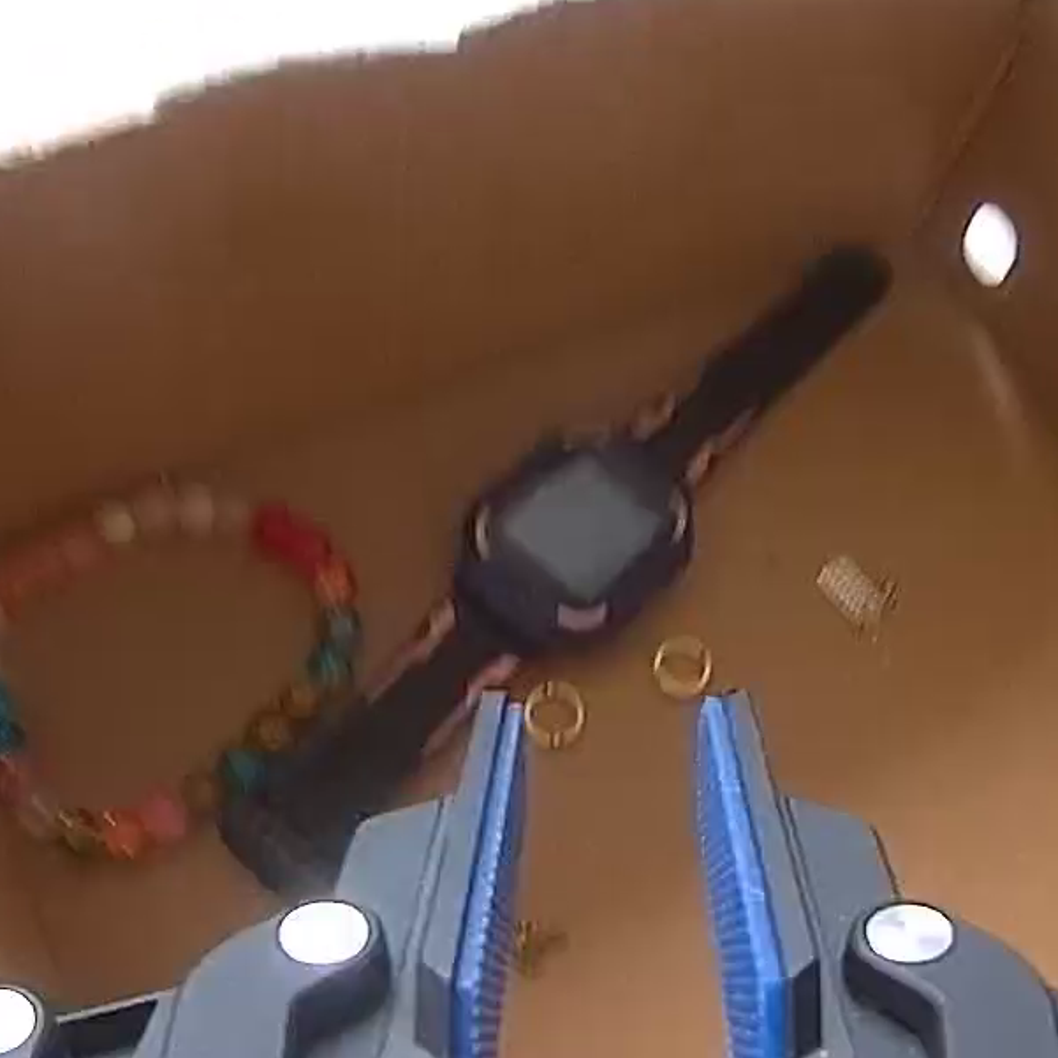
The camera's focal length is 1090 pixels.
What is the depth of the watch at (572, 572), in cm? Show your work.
Actual size ≈ 4.0 cm
Opposite edges: (493, 485), (622, 627)
Apparent size = sqrt((622 - 493)^2 + (627 - 485)^2) = 192 px
Distance from the camera = focal length * actual size / apparent size = 1090 * 4.0 / 192 = 22.7 cm
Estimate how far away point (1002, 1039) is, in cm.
6.3
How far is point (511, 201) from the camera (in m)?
0.207
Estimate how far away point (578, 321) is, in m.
0.257
